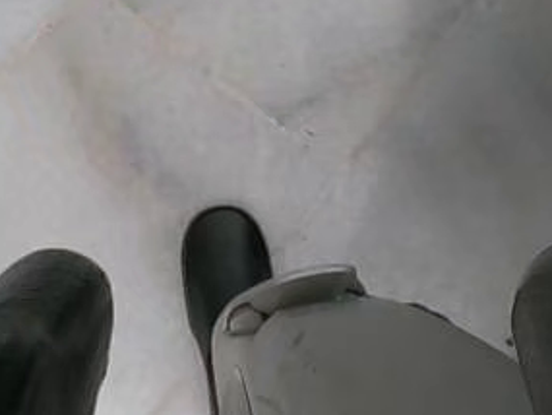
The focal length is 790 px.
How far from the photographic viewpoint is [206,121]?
639 millimetres

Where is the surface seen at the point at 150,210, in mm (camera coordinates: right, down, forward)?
(-101, 3, 636)

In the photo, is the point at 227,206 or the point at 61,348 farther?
the point at 227,206

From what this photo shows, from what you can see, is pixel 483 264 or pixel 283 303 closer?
pixel 283 303

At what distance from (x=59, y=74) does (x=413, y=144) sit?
0.954 ft

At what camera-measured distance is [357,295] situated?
0.909 feet

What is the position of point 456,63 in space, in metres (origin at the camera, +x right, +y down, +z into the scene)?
(0.148, -0.118, 0.661)

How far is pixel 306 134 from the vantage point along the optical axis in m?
0.648

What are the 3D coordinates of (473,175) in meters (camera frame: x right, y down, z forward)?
(0.165, -0.026, 0.666)

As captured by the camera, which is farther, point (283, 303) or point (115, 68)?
point (115, 68)

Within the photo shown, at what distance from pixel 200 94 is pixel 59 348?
57.3cm

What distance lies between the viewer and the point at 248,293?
0.322m

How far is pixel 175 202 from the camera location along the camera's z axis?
638 mm

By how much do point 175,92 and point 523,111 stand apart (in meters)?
0.290

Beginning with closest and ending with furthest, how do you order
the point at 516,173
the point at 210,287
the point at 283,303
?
the point at 283,303 < the point at 210,287 < the point at 516,173

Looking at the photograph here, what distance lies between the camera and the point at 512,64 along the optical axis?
66.7cm

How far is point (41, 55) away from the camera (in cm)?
62.5

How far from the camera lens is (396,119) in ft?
2.151

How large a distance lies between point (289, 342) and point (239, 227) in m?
0.395

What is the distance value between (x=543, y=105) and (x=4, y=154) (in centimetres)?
44.3

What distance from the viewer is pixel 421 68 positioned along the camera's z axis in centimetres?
65.7

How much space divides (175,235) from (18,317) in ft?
1.846

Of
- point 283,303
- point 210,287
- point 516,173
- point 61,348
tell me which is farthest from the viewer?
point 516,173
